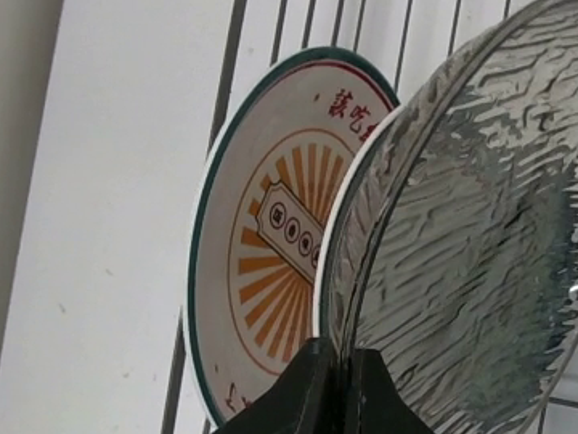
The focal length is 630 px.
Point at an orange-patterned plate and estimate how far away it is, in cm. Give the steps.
Pixel: (281, 158)
Edges: (203, 395), (333, 49)
Span in the image = sqrt((333 - 203)^2 + (395 - 49)^2) = 370 px
Real span: about 15.8 cm
Distance = focal length * real span / span in the image = 630 * 15.8 / 370 = 26.9 cm
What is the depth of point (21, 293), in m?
0.481
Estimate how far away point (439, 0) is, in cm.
41.1
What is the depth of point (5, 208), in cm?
48.7
